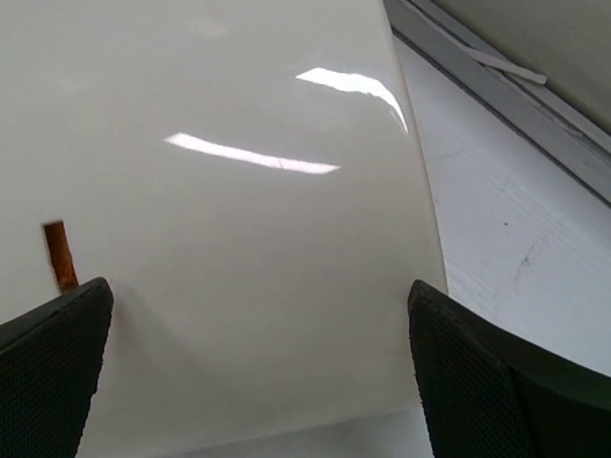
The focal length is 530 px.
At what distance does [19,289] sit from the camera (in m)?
0.154

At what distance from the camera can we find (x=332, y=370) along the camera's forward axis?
162 millimetres

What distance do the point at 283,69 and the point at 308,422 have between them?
113 millimetres

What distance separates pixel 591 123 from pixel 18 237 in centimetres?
39.6

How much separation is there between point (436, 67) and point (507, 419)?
39.8 cm

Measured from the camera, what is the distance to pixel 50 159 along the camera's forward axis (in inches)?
6.07

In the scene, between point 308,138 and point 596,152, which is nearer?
point 308,138

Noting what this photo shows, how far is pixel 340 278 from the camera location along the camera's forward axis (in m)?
0.153

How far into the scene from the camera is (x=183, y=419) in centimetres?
16.9

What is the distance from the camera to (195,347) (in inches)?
6.17

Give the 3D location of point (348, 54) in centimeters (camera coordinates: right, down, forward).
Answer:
(1.2, -5.0, 15.2)

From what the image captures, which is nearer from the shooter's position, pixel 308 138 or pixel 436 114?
pixel 308 138

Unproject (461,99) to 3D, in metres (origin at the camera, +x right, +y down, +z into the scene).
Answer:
(0.121, -0.101, 0.419)

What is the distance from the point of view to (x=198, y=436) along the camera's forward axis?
176mm

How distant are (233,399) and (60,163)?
8.9 centimetres

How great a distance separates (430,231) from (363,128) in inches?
1.36

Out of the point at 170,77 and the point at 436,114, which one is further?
the point at 436,114

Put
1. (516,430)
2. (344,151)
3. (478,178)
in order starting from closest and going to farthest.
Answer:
(516,430) < (344,151) < (478,178)

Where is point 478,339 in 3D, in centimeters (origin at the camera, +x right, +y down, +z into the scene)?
(3.3, 2.1, 10.1)

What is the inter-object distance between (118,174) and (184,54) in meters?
0.040

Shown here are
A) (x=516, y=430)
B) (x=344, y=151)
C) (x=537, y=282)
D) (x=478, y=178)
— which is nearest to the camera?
(x=516, y=430)

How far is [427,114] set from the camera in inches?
16.46

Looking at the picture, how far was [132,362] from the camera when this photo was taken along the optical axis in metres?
0.158
